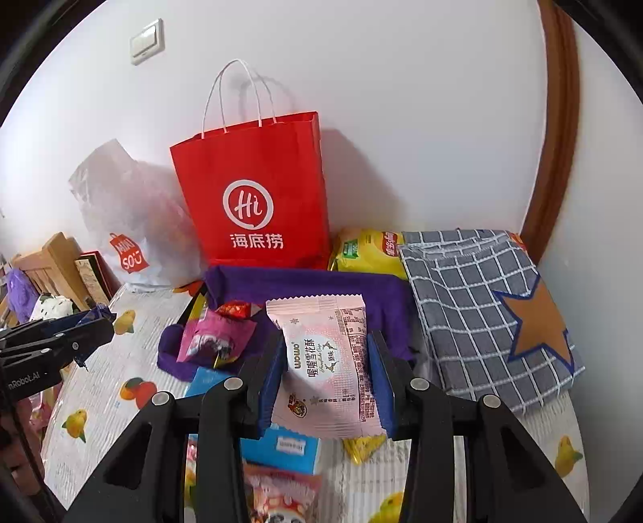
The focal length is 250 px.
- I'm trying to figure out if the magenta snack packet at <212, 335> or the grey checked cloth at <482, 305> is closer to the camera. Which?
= magenta snack packet
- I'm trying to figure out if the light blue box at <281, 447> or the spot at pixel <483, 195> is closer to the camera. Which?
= light blue box at <281, 447>
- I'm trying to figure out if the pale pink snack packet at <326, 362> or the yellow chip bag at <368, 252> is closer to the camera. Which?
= pale pink snack packet
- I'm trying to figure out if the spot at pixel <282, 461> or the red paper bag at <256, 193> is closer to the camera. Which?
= spot at pixel <282, 461>
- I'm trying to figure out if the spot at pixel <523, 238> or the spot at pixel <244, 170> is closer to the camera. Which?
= spot at pixel <244, 170>
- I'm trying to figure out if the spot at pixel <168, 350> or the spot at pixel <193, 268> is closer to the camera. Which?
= spot at pixel <168, 350>
